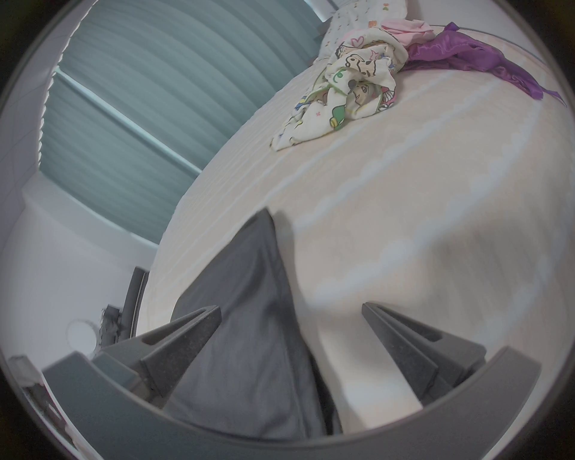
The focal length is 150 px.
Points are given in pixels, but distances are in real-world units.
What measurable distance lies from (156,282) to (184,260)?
1.268ft

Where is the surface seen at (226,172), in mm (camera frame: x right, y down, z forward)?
(-201, -192, 479)

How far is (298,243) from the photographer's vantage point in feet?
0.49

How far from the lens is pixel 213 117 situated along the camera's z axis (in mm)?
1096

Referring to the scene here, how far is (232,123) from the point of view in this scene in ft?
3.86

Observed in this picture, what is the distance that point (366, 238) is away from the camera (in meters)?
0.11

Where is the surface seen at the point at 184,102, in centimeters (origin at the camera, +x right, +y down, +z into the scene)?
(-86.3, -108.1, 92.4)

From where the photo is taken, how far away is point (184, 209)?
2.559 feet

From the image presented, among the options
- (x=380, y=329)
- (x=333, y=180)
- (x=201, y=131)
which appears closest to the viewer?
(x=380, y=329)

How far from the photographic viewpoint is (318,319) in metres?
0.10

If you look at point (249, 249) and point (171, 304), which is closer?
point (249, 249)

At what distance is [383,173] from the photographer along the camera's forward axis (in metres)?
0.12

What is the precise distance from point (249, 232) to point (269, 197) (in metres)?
0.08

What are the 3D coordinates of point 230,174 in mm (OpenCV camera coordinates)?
(-169, -167, 434)

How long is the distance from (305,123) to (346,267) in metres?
0.21

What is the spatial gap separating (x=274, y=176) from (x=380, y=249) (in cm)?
19.3

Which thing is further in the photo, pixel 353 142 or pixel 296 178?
pixel 296 178

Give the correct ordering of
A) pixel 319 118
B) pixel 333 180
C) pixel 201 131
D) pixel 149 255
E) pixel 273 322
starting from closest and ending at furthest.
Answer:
pixel 273 322 → pixel 333 180 → pixel 319 118 → pixel 201 131 → pixel 149 255

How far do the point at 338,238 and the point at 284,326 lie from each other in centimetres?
8.2

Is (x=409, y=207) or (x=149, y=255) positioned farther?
(x=149, y=255)

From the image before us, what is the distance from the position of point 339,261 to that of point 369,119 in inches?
7.43

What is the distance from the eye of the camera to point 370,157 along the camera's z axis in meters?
0.14

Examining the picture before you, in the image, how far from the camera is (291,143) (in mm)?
244
